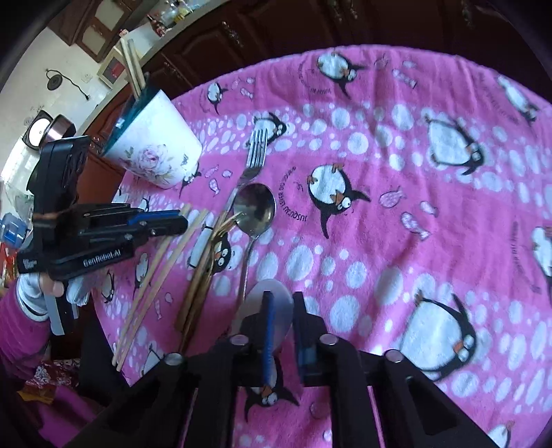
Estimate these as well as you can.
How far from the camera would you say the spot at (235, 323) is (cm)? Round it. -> The spot at (235, 323) sits about 14 cm away.
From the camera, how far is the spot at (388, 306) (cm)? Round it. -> Approximately 10 cm.
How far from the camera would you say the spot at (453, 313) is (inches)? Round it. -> 3 in.
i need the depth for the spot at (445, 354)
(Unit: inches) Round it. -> Estimated at 3 in.
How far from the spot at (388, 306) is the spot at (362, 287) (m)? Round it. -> They're about 0.02 m apart.
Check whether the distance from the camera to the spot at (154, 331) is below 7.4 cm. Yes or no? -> no
